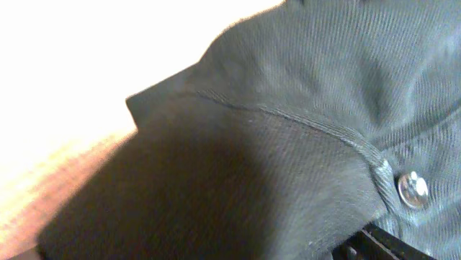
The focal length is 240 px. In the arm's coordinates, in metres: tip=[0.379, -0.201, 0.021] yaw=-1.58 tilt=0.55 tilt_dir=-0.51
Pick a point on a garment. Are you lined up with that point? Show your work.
Garment: at (307, 74)
Where the gripper would land: (229, 213)
Offset right in the picture: about 0.056 m
Offset up in the picture: about 0.069 m
Picture right, in the arm's axes = (cos(yaw), sin(yaw)) = (cos(-1.58), sin(-1.58)) = (-0.009, -1.000)
Picture up, in the arm's axes = (-sin(yaw), cos(yaw)) = (1.000, -0.009)
Move = offset right * picture right + offset up * picture up = 0.056 * (-0.009, -1.000) + 0.069 * (1.000, -0.009) = (0.068, -0.057) m
Goal = tip + move = (0.379, -0.201) + (0.068, -0.057) = (0.447, -0.258) m
Distance to move = sqrt(0.068^2 + (-0.057)^2) = 0.089 m
Lined up (within 0.02 m)? 0.089 >= 0.02, so no
